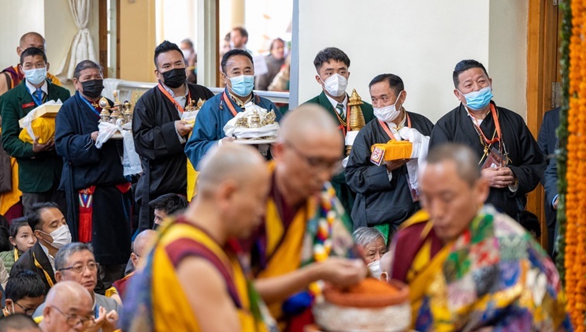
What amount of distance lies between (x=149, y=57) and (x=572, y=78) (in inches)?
524

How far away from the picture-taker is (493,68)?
41.4ft

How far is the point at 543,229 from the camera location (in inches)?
526

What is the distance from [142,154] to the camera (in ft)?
42.7

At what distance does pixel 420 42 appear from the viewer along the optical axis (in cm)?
1325

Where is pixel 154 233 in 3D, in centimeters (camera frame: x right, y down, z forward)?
(-96, 47, 1122)

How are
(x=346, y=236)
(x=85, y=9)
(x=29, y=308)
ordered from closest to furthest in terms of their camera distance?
(x=346, y=236)
(x=29, y=308)
(x=85, y=9)

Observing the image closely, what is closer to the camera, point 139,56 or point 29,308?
point 29,308

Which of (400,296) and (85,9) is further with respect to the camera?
(85,9)

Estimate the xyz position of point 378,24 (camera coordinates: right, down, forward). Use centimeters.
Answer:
(73, -120, 1377)

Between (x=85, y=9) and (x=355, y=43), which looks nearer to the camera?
(x=355, y=43)

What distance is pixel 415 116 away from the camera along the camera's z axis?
12061 mm

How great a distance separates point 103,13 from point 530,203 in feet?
28.8

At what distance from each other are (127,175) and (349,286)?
8596mm

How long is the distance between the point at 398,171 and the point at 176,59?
8.03ft

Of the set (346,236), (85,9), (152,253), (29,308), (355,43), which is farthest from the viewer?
(85,9)

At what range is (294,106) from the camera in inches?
576

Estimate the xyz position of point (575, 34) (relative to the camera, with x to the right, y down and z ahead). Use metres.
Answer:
(1.52, -0.71, 8.73)

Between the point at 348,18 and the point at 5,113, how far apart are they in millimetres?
3572

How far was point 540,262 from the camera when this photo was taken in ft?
19.5

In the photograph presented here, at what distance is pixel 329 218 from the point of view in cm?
600

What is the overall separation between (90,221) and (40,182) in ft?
3.69

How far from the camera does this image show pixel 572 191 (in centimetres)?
880
